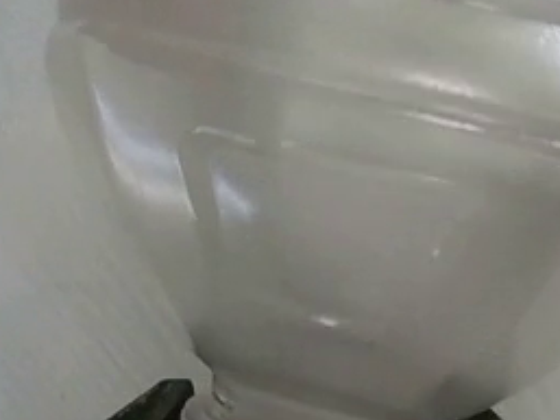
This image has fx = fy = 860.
Input: Give an estimate of the distance between the spot at (242, 366) and the spot at (44, 157). (Unit: inches)
Output: 4.0 inches
Input: Estimate how far from the lens the spot at (9, 192) is. (Unit: inches)
Output: 8.2 inches
Input: The spot at (380, 375) — depth? (Unit: inches)
Output: 4.7 inches
Input: i need the depth for the spot at (242, 366)
(Unit: inches)
Output: 4.8 inches
Input: Looking at this photo, what's the depth of the spot at (46, 18)? (Unit: inches)
Output: 8.1 inches
Input: What depth would a depth sensor at the camera report for the spot at (5, 146)? (Unit: inches)
Output: 8.2 inches
